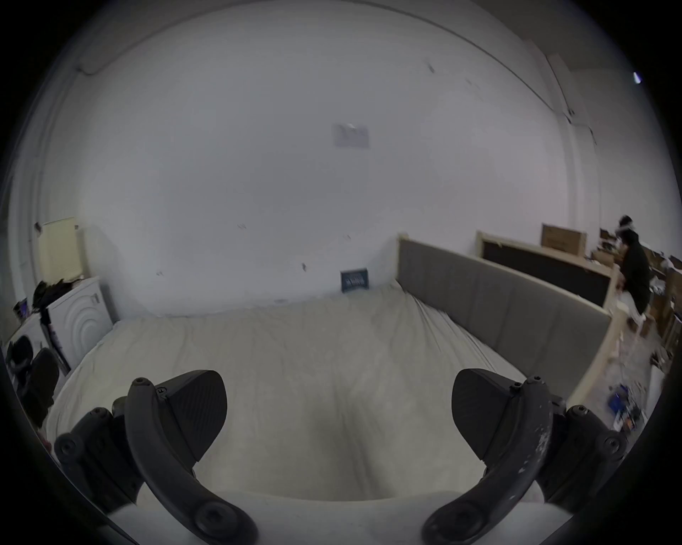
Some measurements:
Input: I want to know how far the spot at (x=329, y=446) is from the camera. Report lengths in millimetres. Roughly is fine. Just the number.
Output: 352
Input: How far away from the viewer does the spot at (x=282, y=186) sit (millimetres)? Roughly is fine. Just the number.
Output: 1029
Input: Need the farther of the spot at (x=429, y=309) and the spot at (x=475, y=259) from the camera.
Output: spot at (x=429, y=309)
Input: Where along the depth axis is the spot at (x=180, y=332), counting from the camera (millimetres)? Roughly is fine. Just the number.
Output: 771
Input: need distance the spot at (x=362, y=370) to the spot at (x=429, y=309)
Report lengths in millimetres. Roughly is fine. Just the number.
Output: 449
